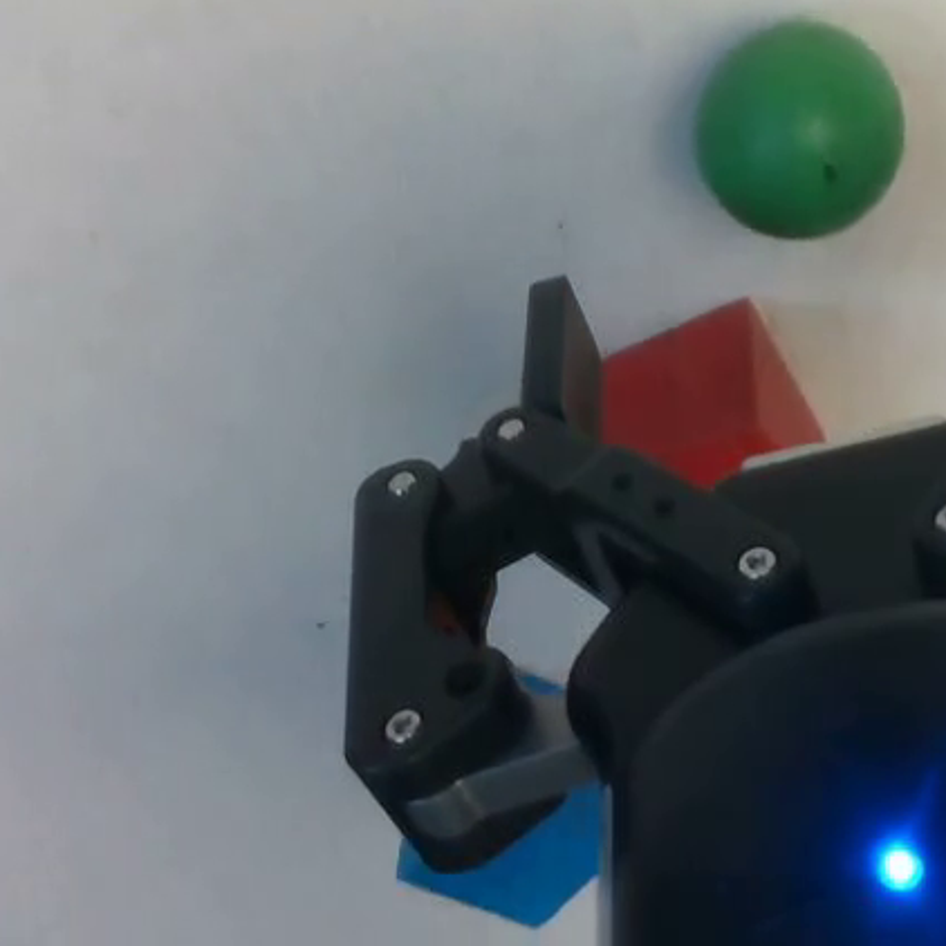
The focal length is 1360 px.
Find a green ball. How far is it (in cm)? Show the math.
Position in the image: (801, 115)
Opposite edges: (724, 206), (876, 54)
Size in pixels = √((876 - 724)² + (206 - 54)²) = 215 px
Real size ≈ 4.2 cm
Distance from the camera = focal length · real size / size in pixels = 1360 · 4.2 / 215 = 26.6 cm
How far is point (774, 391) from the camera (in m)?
0.322
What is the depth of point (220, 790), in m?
0.455
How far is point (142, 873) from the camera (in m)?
0.484
